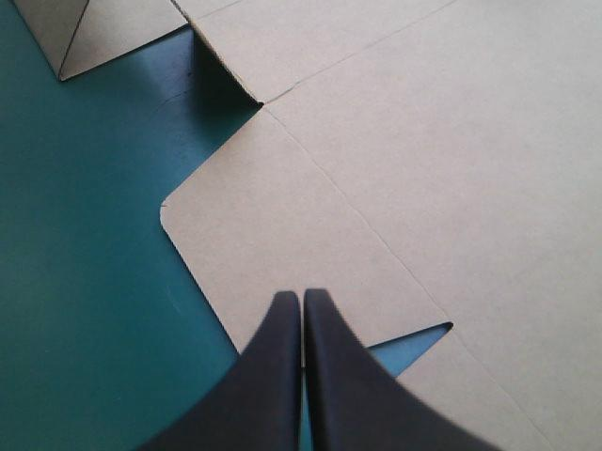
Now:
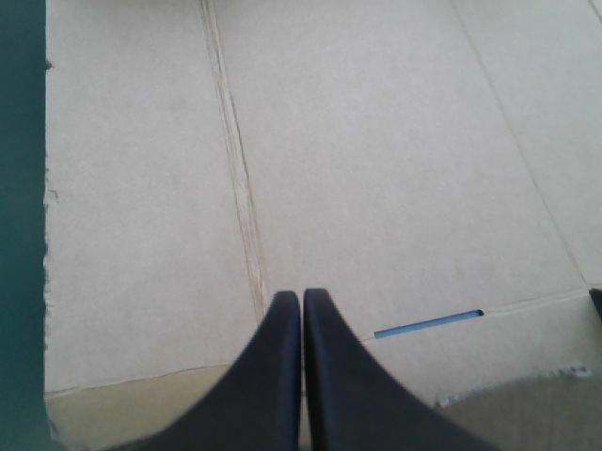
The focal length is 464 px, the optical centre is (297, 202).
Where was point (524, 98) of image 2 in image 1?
[461, 77]
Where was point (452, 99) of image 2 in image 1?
[396, 83]
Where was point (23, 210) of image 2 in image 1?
out of view
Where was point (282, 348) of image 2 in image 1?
on the gripper
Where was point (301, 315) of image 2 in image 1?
on the gripper
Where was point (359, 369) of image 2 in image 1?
on the gripper
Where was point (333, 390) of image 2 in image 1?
on the gripper
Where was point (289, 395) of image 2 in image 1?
on the gripper
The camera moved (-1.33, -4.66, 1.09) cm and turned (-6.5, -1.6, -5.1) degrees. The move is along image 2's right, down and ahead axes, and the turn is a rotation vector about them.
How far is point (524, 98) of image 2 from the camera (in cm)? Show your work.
In image 1: (461, 77)
Lens distortion: small
Without the rotation = (461, 77) rotated by (6.5, 1.6, 5.1) degrees = (495, 34)
Disparity in y = 34 - 98 = -64 px
Pixels from centre = 34 - 202 = -168 px
Depth = (focal length * move down - pixels from centre * move ahead) / disparity = (464 * (-4.66) - (-168) * 1.09) / (-64) = (-2162.24 - (-183.12)) / (-64) = -1979.12 / (-64) = 30.9 cm
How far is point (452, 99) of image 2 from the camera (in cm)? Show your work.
In image 1: (396, 83)
Lens distortion: small
Without the rotation = (396, 83) rotated by (6.5, 1.6, 5.1) degrees = (426, 34)
Disparity in y = 34 - 99 = -65 px
Pixels from centre = 34 - 202 = -168 px
Depth = (focal length * move down - pixels from centre * move ahead) / disparity = (464 * (-4.66) - (-168) * 1.09) / (-65) = (-2162.24 - (-183.12)) / (-65) = -1979.12 / (-65) = 30.4 cm
